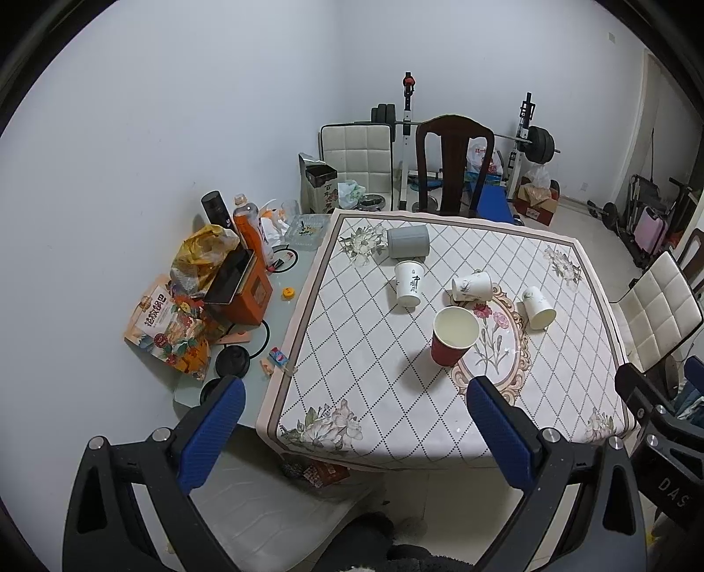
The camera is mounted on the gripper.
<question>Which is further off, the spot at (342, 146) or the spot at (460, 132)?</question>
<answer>The spot at (342, 146), I'd say.</answer>
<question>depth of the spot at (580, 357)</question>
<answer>Around 19.0 inches.</answer>
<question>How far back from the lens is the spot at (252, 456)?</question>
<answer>Around 24.4 inches.</answer>
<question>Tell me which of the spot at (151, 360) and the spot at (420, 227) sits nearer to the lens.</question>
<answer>The nearer one is the spot at (151, 360).</answer>
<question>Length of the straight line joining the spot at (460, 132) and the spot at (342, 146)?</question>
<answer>Around 26.3 inches, point to point.</answer>
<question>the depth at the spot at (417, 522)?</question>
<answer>Around 31.4 inches.</answer>
